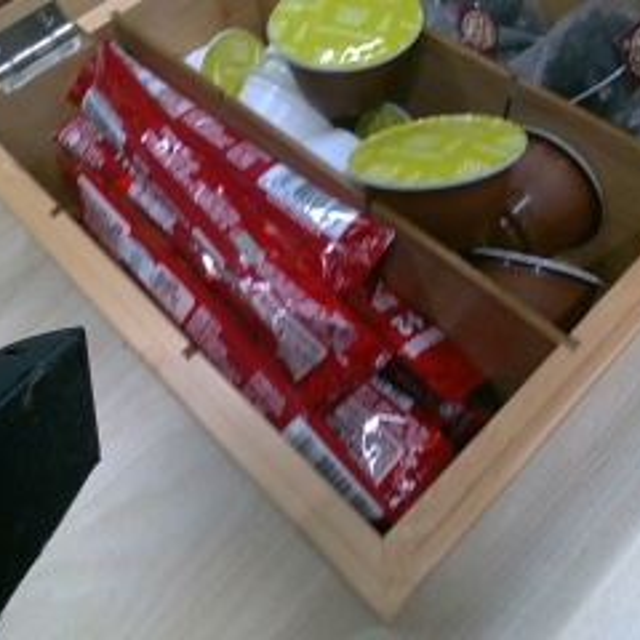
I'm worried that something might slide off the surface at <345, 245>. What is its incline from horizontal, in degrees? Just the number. 24
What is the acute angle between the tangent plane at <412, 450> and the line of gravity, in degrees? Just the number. 70
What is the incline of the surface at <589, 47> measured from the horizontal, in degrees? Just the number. 37
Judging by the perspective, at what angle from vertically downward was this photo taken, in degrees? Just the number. 29
